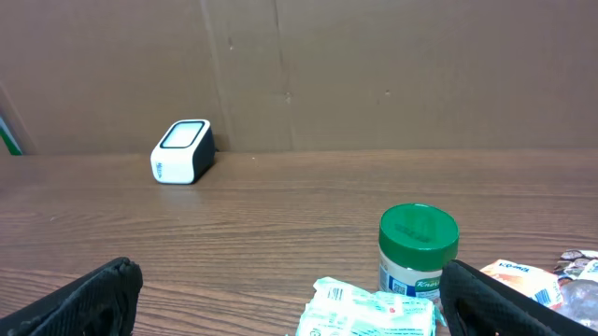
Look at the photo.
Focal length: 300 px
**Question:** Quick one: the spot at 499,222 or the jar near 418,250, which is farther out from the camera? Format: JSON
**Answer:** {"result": "spot at 499,222"}

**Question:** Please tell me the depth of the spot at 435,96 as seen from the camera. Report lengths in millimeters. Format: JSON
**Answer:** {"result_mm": 547}

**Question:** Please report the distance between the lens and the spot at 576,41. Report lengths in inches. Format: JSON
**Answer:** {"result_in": 18.4}

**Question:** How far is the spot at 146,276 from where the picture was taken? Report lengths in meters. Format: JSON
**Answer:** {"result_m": 0.360}

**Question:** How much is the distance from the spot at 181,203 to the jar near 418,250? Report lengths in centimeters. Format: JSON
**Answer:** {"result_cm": 39.4}

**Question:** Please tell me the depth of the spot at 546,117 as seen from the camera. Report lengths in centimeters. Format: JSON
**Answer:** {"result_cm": 52.1}

